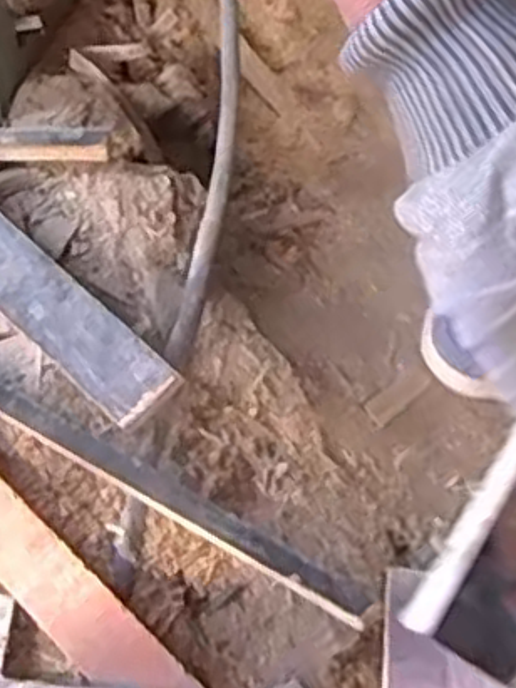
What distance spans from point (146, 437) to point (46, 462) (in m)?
0.06

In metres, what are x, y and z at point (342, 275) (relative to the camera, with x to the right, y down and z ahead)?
(0.062, -0.052, 0.751)

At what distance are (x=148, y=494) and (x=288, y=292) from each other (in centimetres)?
21.0

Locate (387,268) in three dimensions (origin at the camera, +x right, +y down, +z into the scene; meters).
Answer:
(0.096, -0.058, 0.758)

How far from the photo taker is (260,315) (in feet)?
2.25

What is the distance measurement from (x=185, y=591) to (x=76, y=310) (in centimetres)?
17.6

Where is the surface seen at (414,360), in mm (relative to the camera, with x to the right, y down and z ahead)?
(105, 10, 701)

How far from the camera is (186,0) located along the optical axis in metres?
0.83

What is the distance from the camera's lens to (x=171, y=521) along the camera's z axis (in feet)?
1.89

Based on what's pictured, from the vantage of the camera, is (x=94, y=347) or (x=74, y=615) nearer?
(x=74, y=615)

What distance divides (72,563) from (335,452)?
0.18 metres

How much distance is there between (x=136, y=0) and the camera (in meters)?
0.82

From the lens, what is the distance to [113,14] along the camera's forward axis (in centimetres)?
81.1

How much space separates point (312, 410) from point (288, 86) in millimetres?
347

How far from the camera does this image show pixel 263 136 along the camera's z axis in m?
0.83

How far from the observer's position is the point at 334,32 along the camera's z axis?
0.89m

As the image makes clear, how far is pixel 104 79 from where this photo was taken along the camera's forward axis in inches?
29.30

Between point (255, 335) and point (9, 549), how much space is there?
0.694 ft

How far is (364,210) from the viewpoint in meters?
0.79
